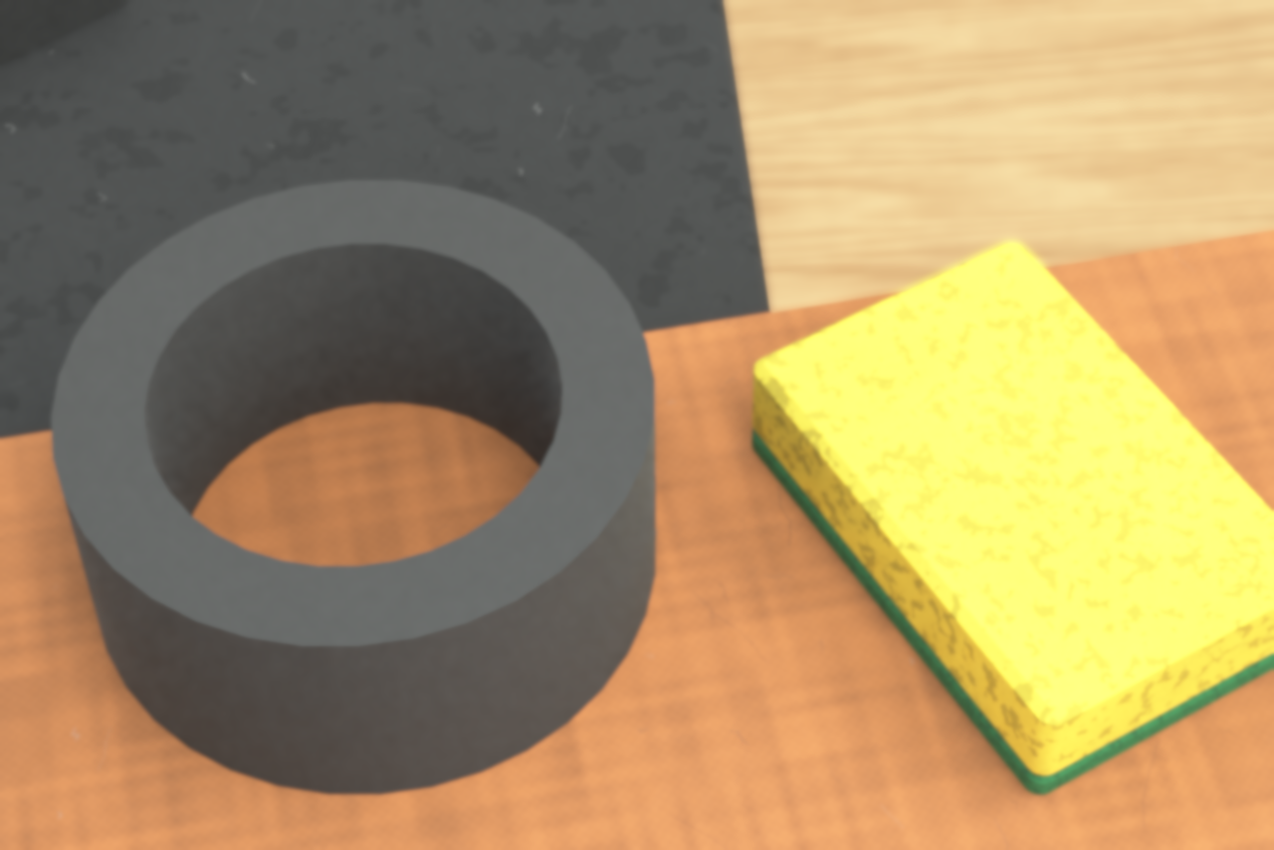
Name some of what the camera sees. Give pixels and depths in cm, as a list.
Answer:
- sponge (1024,513): 52.6 cm

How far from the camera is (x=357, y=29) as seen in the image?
0.652 meters

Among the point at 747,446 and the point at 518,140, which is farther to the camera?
the point at 518,140

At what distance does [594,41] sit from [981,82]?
1352 mm

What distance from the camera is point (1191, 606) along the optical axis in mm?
512

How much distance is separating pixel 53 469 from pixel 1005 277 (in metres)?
0.194

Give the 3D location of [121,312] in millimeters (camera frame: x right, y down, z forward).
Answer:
(-96, -21, 531)

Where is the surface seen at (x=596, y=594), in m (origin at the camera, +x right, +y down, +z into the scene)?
(-0.007, 0.030, 0.509)

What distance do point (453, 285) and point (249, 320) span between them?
4.0cm

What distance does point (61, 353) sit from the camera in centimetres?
59.2

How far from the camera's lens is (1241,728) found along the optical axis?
20.77 inches

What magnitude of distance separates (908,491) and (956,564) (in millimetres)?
19

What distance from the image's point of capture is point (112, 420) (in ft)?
1.689

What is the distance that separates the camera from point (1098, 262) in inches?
23.65

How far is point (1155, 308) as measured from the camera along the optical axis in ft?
1.944

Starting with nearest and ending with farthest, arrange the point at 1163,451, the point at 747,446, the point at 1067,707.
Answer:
the point at 1067,707
the point at 1163,451
the point at 747,446

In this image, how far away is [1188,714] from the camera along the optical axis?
1.730ft

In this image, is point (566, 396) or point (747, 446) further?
point (747, 446)
